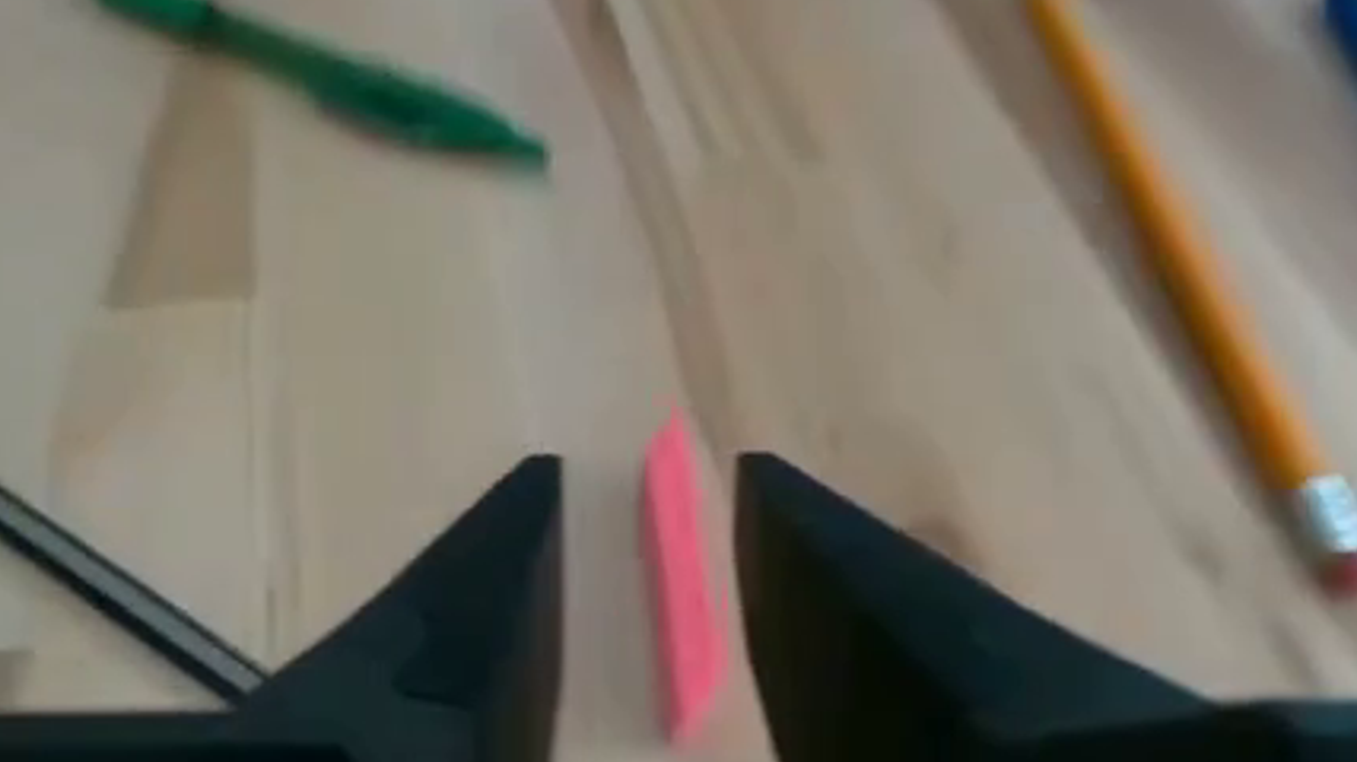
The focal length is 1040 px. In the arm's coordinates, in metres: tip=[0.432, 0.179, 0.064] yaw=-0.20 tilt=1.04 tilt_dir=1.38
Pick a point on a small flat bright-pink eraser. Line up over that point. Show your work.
Small flat bright-pink eraser: at (675, 611)
Going straight down, the gripper lands at: (634, 716)
Error right in the picture ≈ 0.008 m
Error up in the picture ≈ 0.017 m
Picture right, in the arm's axes = (cos(yaw), sin(yaw)) = (cos(-0.20), sin(-0.20)) = (0.980, -0.199)
Picture up, in the arm's axes = (-sin(yaw), cos(yaw)) = (0.199, 0.980)
Move = error right × picture right + error up × picture up = 0.008 × (0.980, -0.199) + 0.017 × (0.199, 0.980) = (0.011, 0.015) m
New position = tip + move = (0.432, 0.179) + (0.011, 0.015) = (0.443, 0.194) m
Length of the move = √(0.011² + 0.015²) = 0.019 m
Lined up already (within 0.02 m)? 0.019 < 0.02, so yes
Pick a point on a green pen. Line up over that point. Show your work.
Green pen: at (309, 58)
Going straight down, the gripper lands at: (634, 716)
Error right in the picture ≈ -0.073 m
Error up in the picture ≈ 0.152 m
Picture right, in the arm's axes = (cos(yaw), sin(yaw)) = (cos(-0.20), sin(-0.20)) = (0.980, -0.199)
Picture up, in the arm's axes = (-sin(yaw), cos(yaw)) = (0.199, 0.980)
Move = error right × picture right + error up × picture up = -0.073 × (0.980, -0.199) + 0.152 × (0.199, 0.980) = (-0.041, 0.163) m
New position = tip + move = (0.432, 0.179) + (-0.041, 0.163) = (0.391, 0.342) m
Length of the move = √((-0.041)² + 0.163²) = 0.168 m
Lined up already (within 0.02 m)? 0.168 ≥ 0.02, so no
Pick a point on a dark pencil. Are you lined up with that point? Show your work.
Dark pencil: at (49, 554)
Going straight down, the gripper lands at: (634, 716)
Error right in the picture ≈ -0.100 m
Error up in the picture ≈ 0.026 m
Picture right, in the arm's axes = (cos(yaw), sin(yaw)) = (cos(-0.20), sin(-0.20)) = (0.980, -0.199)
Picture up, in the arm's axes = (-sin(yaw), cos(yaw)) = (0.199, 0.980)
Move = error right × picture right + error up × picture up = -0.100 × (0.980, -0.199) + 0.026 × (0.199, 0.980) = (-0.093, 0.045) m
New position = tip + move = (0.432, 0.179) + (-0.093, 0.045) = (0.339, 0.224) m
Length of the move = √((-0.093)² + 0.045²) = 0.103 m
Lined up (within 0.02 m)? 0.103 ≥ 0.02, so no
